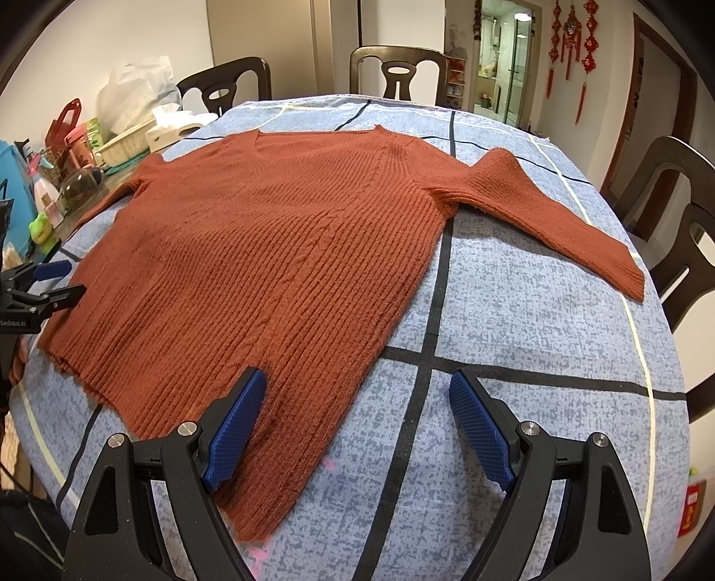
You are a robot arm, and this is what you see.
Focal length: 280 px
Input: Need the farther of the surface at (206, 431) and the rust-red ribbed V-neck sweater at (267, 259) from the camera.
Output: the rust-red ribbed V-neck sweater at (267, 259)
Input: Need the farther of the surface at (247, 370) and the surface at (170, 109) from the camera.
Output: the surface at (170, 109)
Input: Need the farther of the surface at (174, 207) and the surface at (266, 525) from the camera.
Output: the surface at (174, 207)
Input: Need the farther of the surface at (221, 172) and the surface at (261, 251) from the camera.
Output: the surface at (221, 172)
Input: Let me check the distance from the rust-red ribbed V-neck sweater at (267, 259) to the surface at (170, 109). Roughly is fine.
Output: 29 inches
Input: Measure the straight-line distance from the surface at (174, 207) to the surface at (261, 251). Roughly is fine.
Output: 6 inches
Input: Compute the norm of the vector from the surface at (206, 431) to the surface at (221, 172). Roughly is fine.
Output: 11 inches
